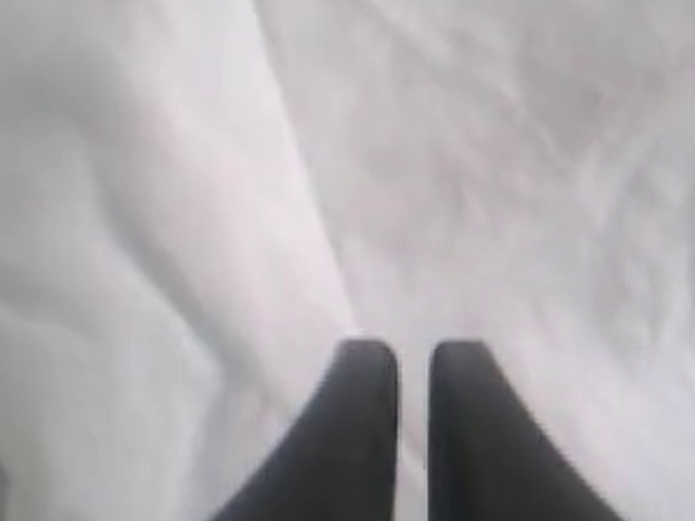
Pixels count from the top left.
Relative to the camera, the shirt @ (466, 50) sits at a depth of 20.7 centimeters.
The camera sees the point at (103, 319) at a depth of 17.1 centimeters.
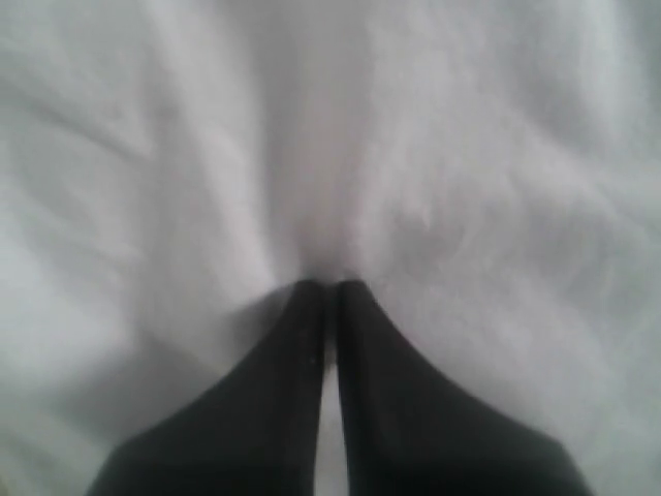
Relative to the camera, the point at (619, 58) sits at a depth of 10.4 centimeters.
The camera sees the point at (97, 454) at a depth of 13.4 centimeters.
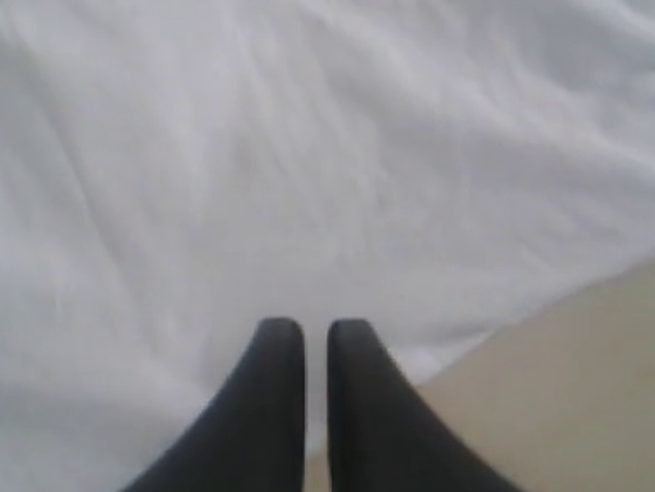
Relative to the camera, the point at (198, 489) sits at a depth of 7.6 centimeters.
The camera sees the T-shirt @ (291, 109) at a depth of 30.1 centimeters.
